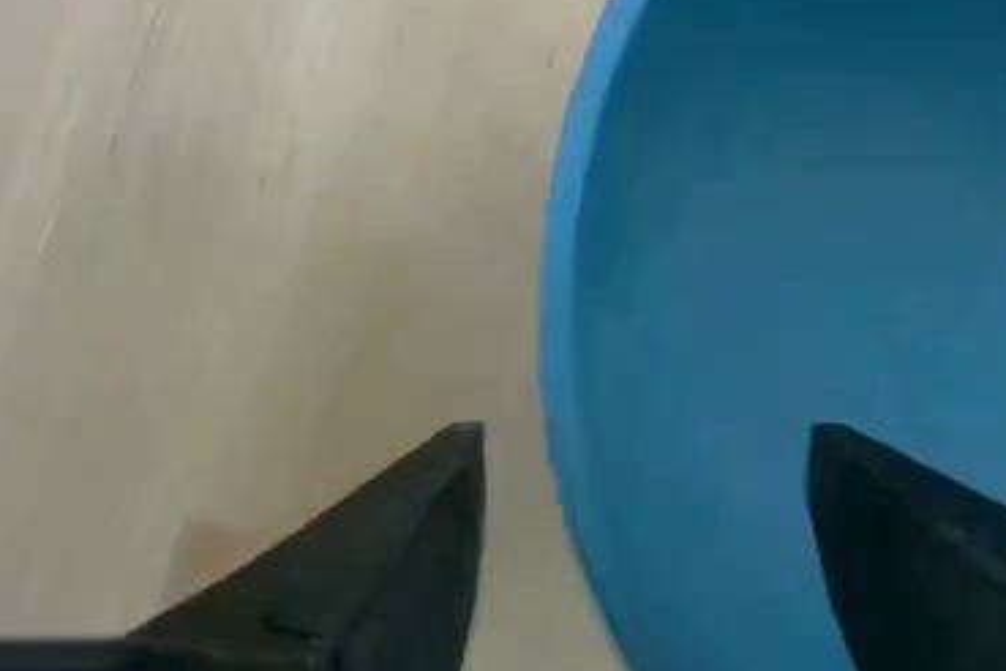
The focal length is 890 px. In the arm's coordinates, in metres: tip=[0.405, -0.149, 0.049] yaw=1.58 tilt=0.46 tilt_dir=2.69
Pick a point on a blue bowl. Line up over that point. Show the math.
Blue bowl: pixel (993, 200)
Where the gripper would land: (565, 429)
Gap right in the picture: about 0.076 m
Gap up in the picture: about 0.041 m
Picture right, in the arm's axes = (cos(yaw), sin(yaw)) = (cos(1.58), sin(1.58)) = (-0.009, 1.000)
Picture up, in the arm's axes = (-sin(yaw), cos(yaw)) = (-1.000, -0.009)
Move = gap right * picture right + gap up * picture up = 0.076 * (-0.009, 1.000) + 0.041 * (-1.000, -0.009) = (-0.042, 0.076) m
Target = tip + move = (0.405, -0.149) + (-0.042, 0.076) = (0.363, -0.073) m
Distance to move = sqrt((-0.042)^2 + 0.076^2) = 0.087 m
Lined up before the move (within 0.02 m)? 0.087 >= 0.02, so no
